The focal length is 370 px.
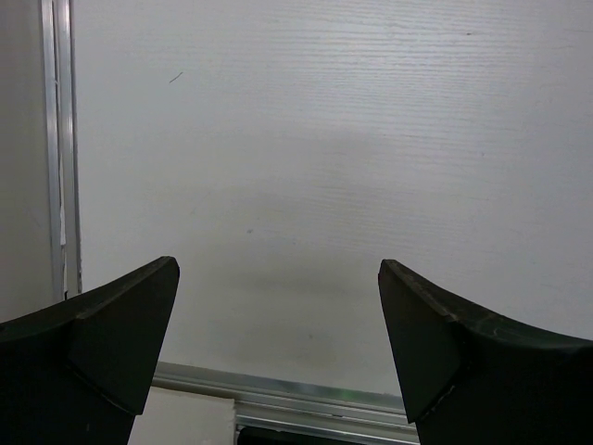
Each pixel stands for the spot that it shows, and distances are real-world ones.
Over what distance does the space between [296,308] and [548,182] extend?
0.22 m

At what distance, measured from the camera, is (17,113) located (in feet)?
1.04

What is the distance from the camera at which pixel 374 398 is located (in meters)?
0.32

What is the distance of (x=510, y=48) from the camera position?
254 mm

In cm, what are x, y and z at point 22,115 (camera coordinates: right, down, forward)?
(-23.7, -9.8, 31.9)

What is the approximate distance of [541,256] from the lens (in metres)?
0.28

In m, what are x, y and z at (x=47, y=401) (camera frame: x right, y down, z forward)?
(-0.049, 0.036, 0.073)

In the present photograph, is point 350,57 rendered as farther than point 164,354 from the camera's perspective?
No

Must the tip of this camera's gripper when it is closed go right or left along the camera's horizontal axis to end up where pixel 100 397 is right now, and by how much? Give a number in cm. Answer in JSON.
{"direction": "left", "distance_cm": 4.3}

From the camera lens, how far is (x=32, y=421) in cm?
7.1

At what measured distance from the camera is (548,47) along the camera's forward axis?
251 millimetres

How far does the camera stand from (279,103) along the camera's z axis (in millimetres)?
281

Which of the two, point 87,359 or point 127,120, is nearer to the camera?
point 87,359

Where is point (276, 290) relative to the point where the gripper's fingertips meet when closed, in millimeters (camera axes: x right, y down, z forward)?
(-6, 38, 160)

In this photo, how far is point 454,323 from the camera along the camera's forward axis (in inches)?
3.19

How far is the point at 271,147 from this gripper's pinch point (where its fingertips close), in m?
0.16

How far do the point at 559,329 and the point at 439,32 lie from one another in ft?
0.81

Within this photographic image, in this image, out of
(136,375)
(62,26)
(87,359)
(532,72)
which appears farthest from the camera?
(62,26)

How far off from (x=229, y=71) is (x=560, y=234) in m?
0.28

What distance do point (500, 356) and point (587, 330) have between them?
0.30 meters

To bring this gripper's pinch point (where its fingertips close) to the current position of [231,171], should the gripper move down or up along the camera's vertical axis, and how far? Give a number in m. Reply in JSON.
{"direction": "up", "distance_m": 0.061}

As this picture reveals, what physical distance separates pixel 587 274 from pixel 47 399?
34.4 centimetres

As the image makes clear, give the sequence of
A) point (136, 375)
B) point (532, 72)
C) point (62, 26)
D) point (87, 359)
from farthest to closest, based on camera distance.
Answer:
point (62, 26) > point (532, 72) > point (136, 375) > point (87, 359)

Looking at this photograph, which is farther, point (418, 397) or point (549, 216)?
point (549, 216)

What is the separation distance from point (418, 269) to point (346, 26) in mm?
193

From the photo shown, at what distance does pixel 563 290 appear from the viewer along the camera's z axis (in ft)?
0.92

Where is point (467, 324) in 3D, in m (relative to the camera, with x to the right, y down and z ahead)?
(0.039, 0.022, 0.080)
